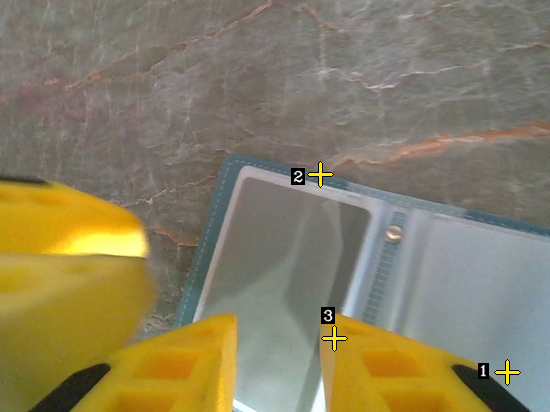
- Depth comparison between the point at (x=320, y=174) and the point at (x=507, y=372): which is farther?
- the point at (x=320, y=174)
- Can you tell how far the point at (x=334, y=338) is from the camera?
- ~74 millimetres
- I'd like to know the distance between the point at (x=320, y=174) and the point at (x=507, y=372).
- ~95 millimetres
